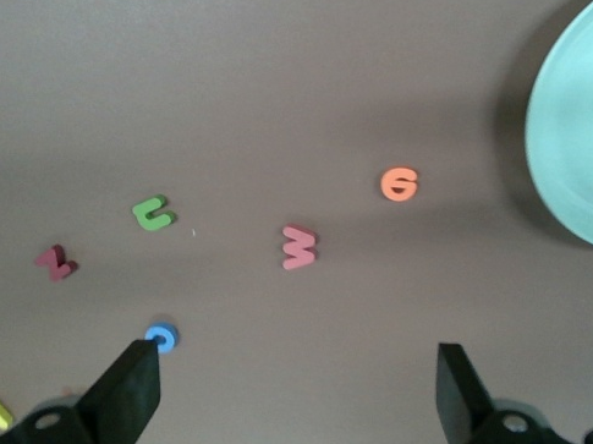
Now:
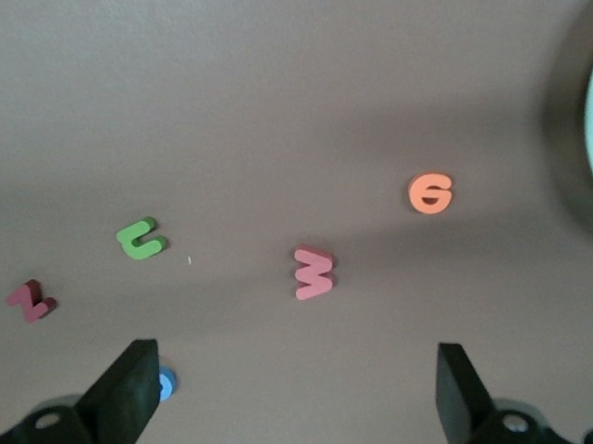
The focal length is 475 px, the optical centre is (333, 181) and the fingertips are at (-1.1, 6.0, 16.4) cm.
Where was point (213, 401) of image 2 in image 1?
[209, 356]
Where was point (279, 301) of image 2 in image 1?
[268, 270]
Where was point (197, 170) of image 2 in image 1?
[203, 156]
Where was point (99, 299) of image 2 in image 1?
[115, 263]
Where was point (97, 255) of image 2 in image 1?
[114, 225]
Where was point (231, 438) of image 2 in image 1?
[224, 388]
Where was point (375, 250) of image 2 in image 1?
[352, 230]
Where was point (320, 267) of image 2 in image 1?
[304, 243]
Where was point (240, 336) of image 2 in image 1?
[234, 300]
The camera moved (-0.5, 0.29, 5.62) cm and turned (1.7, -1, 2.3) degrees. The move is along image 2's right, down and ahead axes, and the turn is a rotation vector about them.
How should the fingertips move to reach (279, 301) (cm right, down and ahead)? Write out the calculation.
Match in image 1: (268, 270)
Lens distortion: small
Corrected for the turn = (268, 270) rotated by (-1.7, 1, -2.3) degrees = (280, 287)
Disparity in y = 287 − 301 = -14 px
Pixels from centre = 287 − 181 = 106 px
Depth = (focal length × move down − pixels from centre × move ahead) / disparity = (475 × 0.29 − 106 × 5.62) / (-14) = (137.75 − 595.72) / (-14) = -457.97 / (-14) = 32.7 cm
Right of the camera = (x − centre x) × depth / focal length = (279 − 333) × 32.7 / 475 = -3.7 cm
Down from the camera = (y − centre y) × depth / focal length = (301 − 181) × 32.7 / 475 = 8.3 cm
From the fingertips = (right, down, depth) − fingertips = (-3.7, 8.3, 32.7) − (-1.1, 6.0, 16.4) = (-2.6, 2.3, 16.3) cm
If I closed now, would that point be between the fingertips? no
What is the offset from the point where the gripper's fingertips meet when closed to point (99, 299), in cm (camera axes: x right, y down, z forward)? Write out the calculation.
Match in image 1: (115, 263)
Lens distortion: small
Corrected for the turn = (115, 263) rotated by (-1.7, 1, -2.3) degrees = (127, 285)
Disparity in x = 127 − 99 = 28 px
Pixels from centre = 127 − 333 = -206 px
Depth = (focal length × move right − pixels from centre × move ahead) / disparity = (475 × (-0.5) − (-206) × 5.62) / 28 = (-237.5 − (-1157.72)) / 28 = 920.22 / 28 = 32.9 cm
Right of the camera = (x − centre x) × depth / focal length = (99 − 333) × 32.9 / 475 = -16.2 cm
Down from the camera = (y − centre y) × depth / focal length = (299 − 181) × 32.9 / 475 = 8.2 cm
From the fingertips = (right, down, depth) − fingertips = (-16.2, 8.2, 32.9) − (-1.1, 6.0, 16.4) = (-15.1, 2.2, 16.5) cm
If I closed now, would that point be between the fingertips? no
